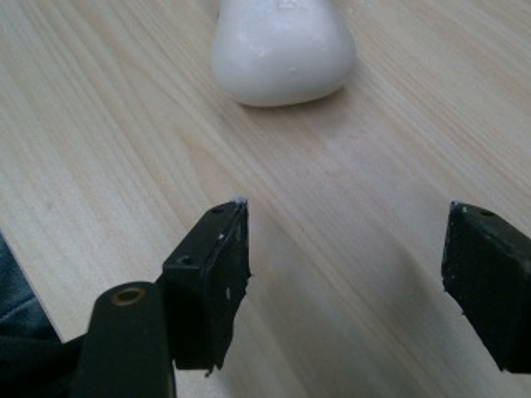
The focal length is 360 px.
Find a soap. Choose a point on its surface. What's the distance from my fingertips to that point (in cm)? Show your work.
Where the fingertips would meet: pixel (339, 219), depth ≈ 11.2 cm
Soap: pixel (282, 52), depth ≈ 11.7 cm
Ahead = object depth - fingertip depth = 11.7 - 11.2 = 0.5 cm
Right of the fingertips ≈ -1.8 cm
Down from the fingertips ≈ -5.4 cm
Distance = sqrt(ahead^2 + right^2 + down^2) = sqrt(0.5^2 + (-1.8)^2 + (-5.4)^2) = 5.7 cm
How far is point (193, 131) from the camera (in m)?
0.140
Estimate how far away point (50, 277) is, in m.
0.120
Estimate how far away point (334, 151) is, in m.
0.139
